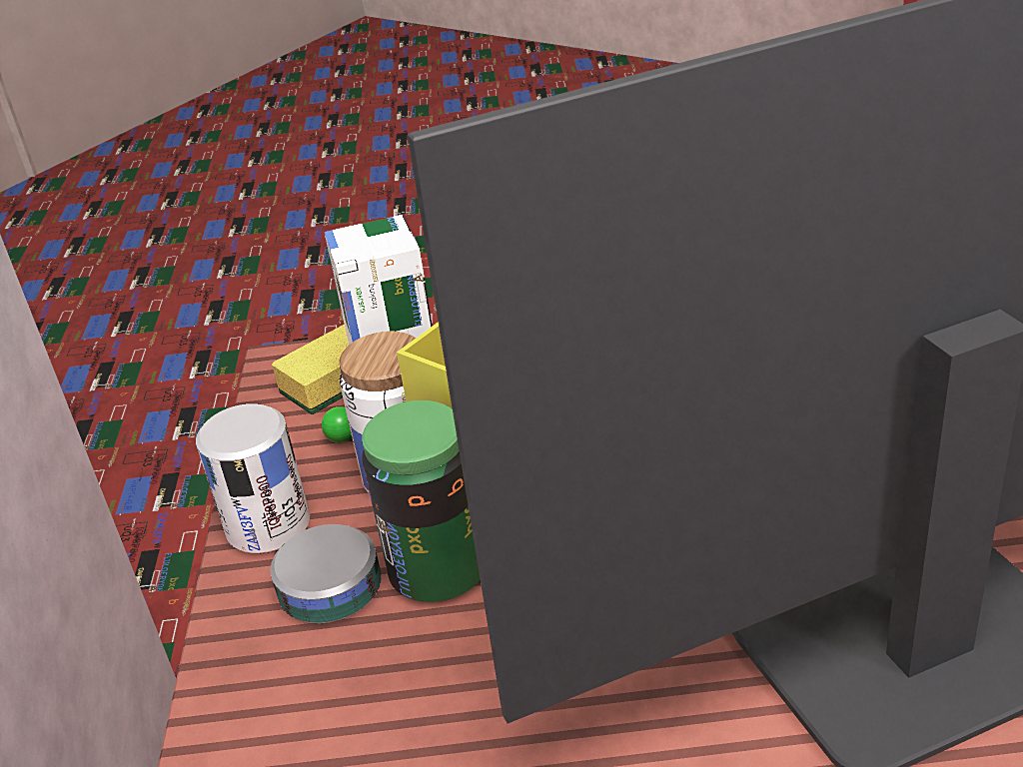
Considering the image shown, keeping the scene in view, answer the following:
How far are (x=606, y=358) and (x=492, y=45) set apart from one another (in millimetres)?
3910

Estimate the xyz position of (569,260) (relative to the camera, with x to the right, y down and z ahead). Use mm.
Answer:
(28, -59, 565)

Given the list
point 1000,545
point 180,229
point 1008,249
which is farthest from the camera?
point 180,229

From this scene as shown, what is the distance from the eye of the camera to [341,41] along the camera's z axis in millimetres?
4526

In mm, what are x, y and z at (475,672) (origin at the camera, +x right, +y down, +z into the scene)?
(-27, 214, 879)

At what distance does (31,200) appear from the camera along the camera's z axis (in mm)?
3615

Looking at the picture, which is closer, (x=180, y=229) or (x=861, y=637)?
(x=861, y=637)

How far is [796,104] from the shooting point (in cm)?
57.0

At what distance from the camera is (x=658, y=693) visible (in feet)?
2.775

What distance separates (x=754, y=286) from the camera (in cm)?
61.9

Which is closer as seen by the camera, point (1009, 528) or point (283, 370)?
point (1009, 528)

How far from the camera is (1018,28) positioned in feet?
1.965

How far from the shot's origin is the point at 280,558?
950 millimetres

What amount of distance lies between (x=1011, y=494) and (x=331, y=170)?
117.69 inches

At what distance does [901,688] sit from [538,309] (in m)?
0.429

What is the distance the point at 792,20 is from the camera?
3664 millimetres

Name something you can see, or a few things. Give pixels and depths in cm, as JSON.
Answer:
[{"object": "can", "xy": [253, 477], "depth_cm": 95.9}]

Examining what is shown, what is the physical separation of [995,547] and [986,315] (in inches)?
11.93
